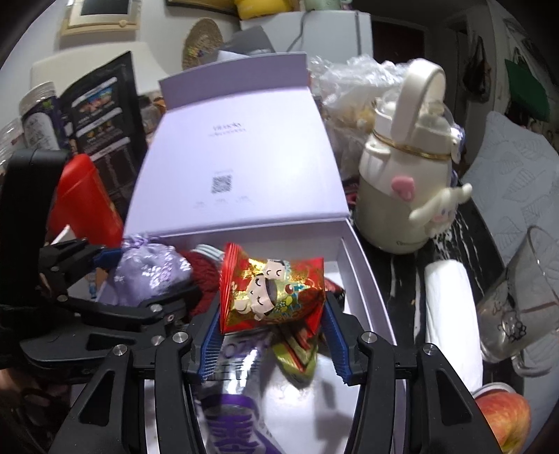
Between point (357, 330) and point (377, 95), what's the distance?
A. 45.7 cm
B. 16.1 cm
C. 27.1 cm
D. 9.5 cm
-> C. 27.1 cm
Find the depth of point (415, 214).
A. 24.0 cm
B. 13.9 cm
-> B. 13.9 cm
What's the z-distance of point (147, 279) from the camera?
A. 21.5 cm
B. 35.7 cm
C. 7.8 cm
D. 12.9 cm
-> D. 12.9 cm
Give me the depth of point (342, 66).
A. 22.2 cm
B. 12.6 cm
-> A. 22.2 cm
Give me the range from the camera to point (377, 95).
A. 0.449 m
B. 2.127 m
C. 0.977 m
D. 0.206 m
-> D. 0.206 m
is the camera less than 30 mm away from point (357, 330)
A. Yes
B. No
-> B. No
